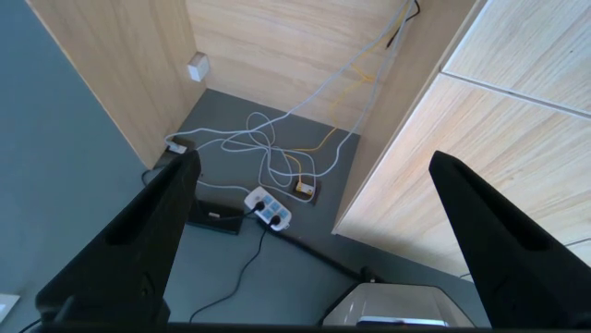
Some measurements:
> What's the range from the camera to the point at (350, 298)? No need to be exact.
~80 cm
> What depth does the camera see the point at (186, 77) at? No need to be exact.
~111 cm
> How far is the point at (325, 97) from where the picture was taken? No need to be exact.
~112 cm
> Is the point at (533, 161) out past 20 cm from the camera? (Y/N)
Y
